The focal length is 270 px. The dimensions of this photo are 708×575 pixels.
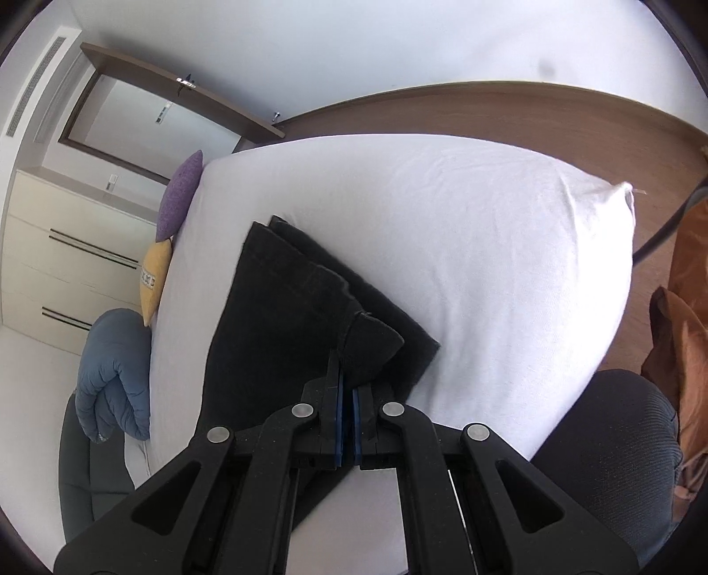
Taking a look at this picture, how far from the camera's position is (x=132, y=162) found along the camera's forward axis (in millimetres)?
2140

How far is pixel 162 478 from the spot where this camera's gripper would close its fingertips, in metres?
0.099

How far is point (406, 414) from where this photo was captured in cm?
7.9

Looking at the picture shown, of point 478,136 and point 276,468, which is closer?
point 276,468

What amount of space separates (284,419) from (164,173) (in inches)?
142.43

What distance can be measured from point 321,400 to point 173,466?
5.5cm

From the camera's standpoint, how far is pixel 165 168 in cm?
248.3

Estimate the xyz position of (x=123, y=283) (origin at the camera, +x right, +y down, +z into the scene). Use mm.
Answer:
(-2366, -84, 2107)

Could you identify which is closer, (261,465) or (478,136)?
(261,465)

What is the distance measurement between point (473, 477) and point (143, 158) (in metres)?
3.679

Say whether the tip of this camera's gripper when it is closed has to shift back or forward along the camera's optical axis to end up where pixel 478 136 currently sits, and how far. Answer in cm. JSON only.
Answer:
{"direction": "forward", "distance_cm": 76.9}

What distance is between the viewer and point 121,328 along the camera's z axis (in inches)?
42.94

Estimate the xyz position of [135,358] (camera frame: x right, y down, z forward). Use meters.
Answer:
(-1.025, 0.319, 0.970)

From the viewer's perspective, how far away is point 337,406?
85 mm

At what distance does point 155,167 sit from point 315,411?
3609 mm

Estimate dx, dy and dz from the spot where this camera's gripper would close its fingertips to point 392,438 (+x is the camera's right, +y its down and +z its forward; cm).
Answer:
(1.2, 0.8, -5.6)

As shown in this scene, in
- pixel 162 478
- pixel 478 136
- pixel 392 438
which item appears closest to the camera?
pixel 162 478

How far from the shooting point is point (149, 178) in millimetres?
2261

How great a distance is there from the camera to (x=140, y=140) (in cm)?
211.7

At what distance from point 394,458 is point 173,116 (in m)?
3.763

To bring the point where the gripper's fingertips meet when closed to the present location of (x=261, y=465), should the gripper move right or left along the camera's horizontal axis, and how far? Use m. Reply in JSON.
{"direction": "left", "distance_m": 0.023}

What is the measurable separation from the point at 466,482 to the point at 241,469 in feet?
0.214

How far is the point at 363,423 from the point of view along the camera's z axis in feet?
0.258

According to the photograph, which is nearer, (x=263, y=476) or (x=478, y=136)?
(x=263, y=476)

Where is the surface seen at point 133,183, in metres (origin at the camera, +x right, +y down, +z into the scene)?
(-2.418, -1.212, 2.133)

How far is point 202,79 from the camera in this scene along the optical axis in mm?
1531

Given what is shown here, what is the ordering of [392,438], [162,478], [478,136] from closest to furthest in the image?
1. [162,478]
2. [392,438]
3. [478,136]
